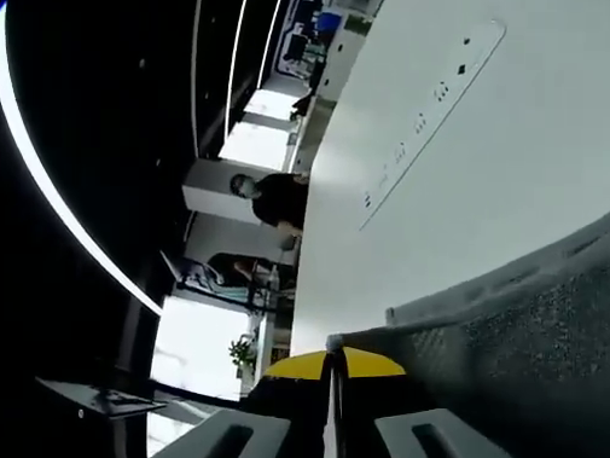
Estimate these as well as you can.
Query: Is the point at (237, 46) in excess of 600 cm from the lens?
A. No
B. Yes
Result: A
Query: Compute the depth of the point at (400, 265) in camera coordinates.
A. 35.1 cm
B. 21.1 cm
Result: B
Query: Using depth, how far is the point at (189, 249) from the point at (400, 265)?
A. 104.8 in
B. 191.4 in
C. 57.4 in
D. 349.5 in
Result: B
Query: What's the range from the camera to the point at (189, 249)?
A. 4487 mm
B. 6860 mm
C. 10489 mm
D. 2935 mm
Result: A
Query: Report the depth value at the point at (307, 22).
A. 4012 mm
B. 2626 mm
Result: A
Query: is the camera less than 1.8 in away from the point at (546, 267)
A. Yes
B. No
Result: B
